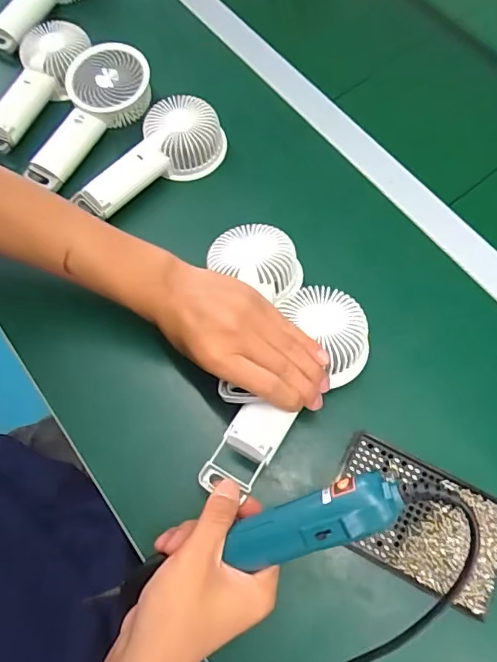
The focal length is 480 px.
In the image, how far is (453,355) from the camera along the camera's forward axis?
45.6cm

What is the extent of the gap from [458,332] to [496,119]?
0.298 metres

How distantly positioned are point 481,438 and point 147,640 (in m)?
0.334

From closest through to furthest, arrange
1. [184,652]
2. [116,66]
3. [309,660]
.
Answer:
[184,652] < [309,660] < [116,66]

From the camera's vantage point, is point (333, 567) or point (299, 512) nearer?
point (299, 512)

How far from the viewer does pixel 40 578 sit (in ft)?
1.300

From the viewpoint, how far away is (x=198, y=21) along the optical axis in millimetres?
572

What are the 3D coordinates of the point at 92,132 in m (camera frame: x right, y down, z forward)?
(-0.167, -0.213, 0.510)

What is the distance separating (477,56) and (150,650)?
24.97 inches

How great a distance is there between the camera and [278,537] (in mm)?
304

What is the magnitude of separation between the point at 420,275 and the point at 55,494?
16.34 inches

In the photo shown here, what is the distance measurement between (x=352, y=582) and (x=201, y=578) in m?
0.145

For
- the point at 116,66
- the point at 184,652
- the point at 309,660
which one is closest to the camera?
the point at 184,652

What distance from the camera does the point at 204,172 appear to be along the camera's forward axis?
0.509m

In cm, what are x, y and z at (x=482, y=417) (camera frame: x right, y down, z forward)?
(22.1, 8.2, 45.0)

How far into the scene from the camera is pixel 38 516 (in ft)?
1.406

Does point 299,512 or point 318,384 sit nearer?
point 299,512

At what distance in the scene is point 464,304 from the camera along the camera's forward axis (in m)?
0.460

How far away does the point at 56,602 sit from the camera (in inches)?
15.51

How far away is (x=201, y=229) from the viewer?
0.556 metres

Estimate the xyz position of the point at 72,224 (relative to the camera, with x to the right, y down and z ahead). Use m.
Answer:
(-0.133, -0.080, 0.359)

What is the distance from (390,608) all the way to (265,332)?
0.768 ft

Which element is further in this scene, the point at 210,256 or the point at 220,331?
the point at 210,256
